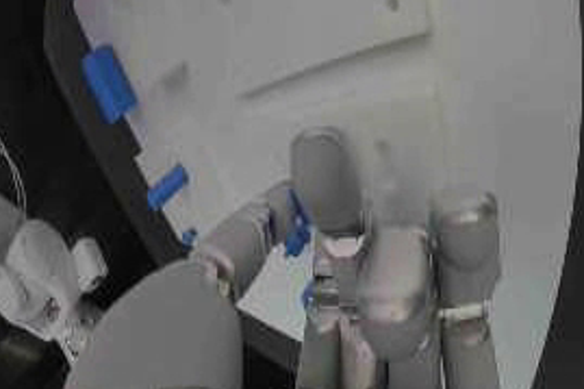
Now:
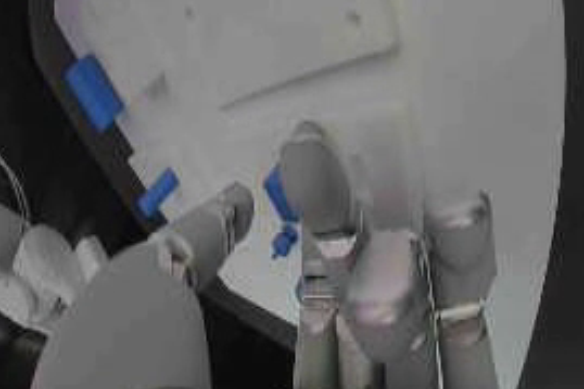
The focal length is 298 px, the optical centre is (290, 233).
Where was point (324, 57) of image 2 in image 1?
[358, 42]
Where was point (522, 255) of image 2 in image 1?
[538, 250]
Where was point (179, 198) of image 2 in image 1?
[186, 197]
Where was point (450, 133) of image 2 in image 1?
[474, 123]
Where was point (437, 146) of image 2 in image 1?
[461, 136]
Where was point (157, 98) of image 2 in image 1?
[174, 90]
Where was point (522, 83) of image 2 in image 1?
[542, 73]
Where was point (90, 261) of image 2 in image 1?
[87, 263]
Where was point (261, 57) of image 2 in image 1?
[294, 41]
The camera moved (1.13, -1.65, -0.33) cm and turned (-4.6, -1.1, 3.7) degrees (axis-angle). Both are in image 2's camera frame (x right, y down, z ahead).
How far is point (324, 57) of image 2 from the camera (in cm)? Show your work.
In image 1: (358, 42)
Lens distortion: too large to triangulate
Depth by eye ≈ 9.9 cm
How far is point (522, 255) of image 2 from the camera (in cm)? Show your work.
In image 1: (538, 250)
Lens distortion: too large to triangulate
Depth by eye ≈ 10.2 cm
